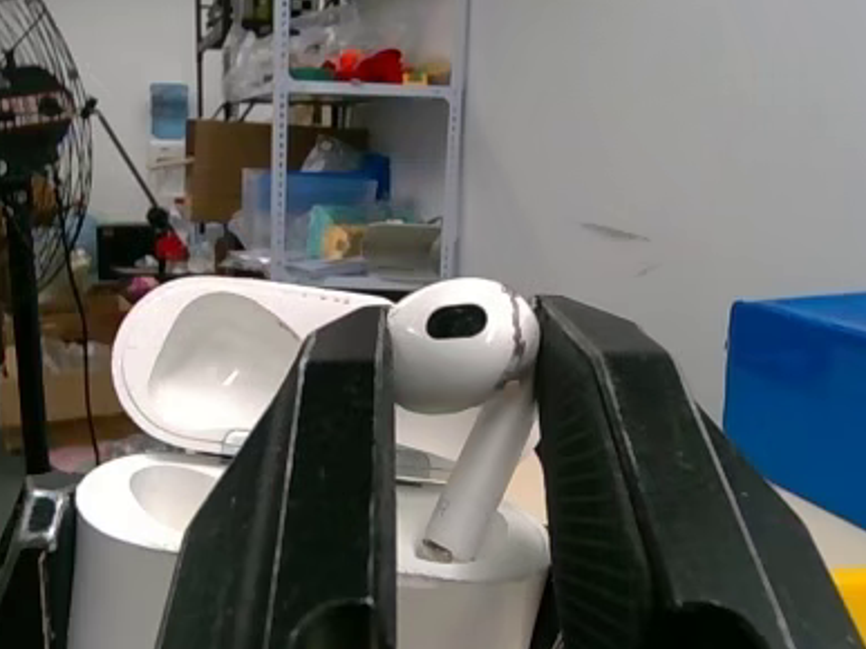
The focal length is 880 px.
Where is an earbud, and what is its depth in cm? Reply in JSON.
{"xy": [462, 334], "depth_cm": 9.5}
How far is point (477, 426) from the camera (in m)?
0.102
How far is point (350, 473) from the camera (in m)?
0.065
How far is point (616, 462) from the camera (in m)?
0.066
